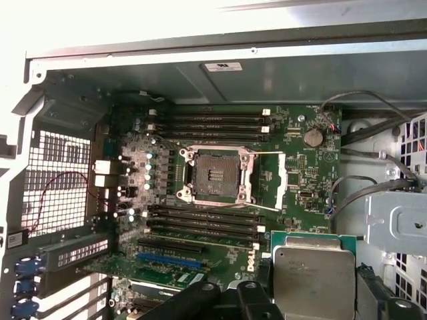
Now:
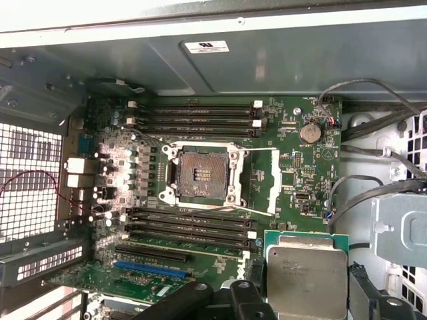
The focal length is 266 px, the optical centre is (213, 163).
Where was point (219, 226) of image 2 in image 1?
[232, 221]
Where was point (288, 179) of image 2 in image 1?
[293, 179]
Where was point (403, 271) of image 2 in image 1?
[397, 261]
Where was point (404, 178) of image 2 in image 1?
[396, 178]
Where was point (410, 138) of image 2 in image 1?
[403, 142]
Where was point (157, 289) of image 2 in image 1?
[177, 276]
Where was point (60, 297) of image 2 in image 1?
[90, 283]
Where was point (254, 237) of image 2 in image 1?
[263, 230]
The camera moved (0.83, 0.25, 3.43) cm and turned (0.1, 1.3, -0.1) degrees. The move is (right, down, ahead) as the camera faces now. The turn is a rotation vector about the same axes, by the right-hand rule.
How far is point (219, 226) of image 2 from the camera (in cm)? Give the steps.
Match in image 1: (232, 221)
Lens distortion: small
With the camera's turn undone = (232, 221) rotated by (-0.1, -1.3, 0.1) degrees = (226, 221)
Shift in x = 226 - 219 = 7 px, too small to triangulate
Depth ≈ 28.1 cm
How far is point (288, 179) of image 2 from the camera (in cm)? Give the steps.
Match in image 1: (293, 179)
Lens distortion: small
With the camera's turn undone = (293, 179) rotated by (-0.1, -1.3, 0.1) degrees = (286, 179)
Shift in x = 286 - 288 = -2 px, too small to triangulate
Depth ≈ 27.2 cm
